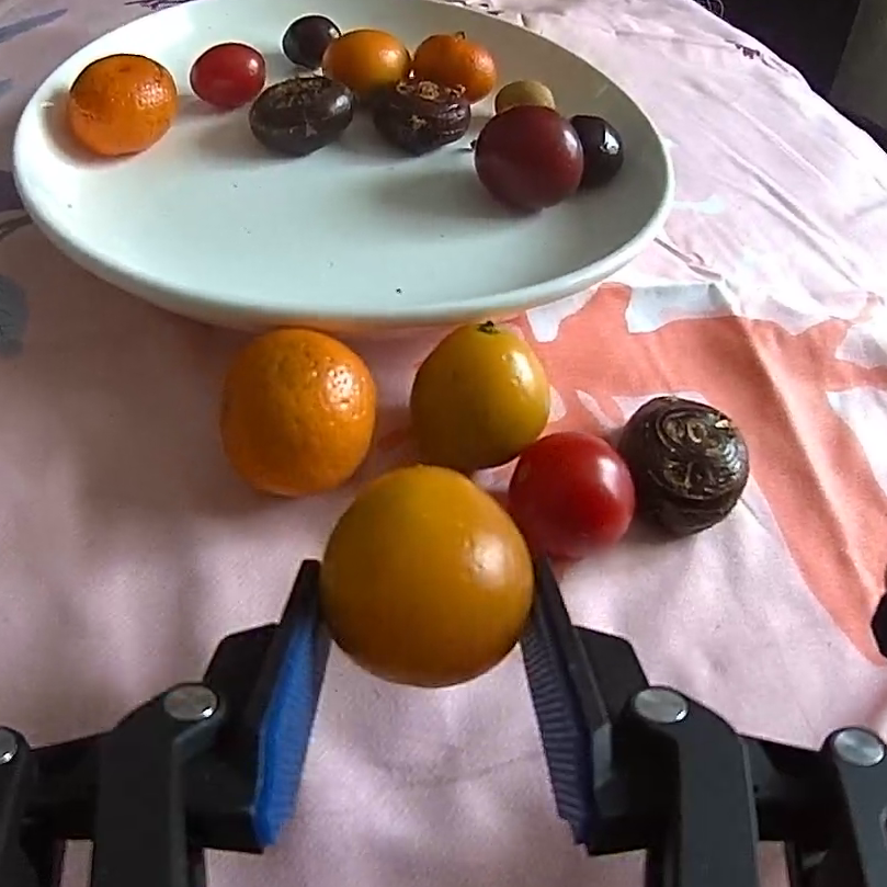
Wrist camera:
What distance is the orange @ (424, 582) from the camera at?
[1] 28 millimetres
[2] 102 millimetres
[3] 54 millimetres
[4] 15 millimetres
[2] 102 millimetres
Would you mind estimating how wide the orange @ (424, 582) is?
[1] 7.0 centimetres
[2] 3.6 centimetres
[2] 3.6 centimetres
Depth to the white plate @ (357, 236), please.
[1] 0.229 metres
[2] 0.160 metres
[1] 0.229 metres
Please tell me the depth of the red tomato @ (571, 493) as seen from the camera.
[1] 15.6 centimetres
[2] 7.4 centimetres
[1] 15.6 centimetres
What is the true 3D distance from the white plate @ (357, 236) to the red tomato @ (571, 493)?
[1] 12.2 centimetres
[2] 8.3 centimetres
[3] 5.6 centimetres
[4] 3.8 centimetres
[1] 12.2 centimetres
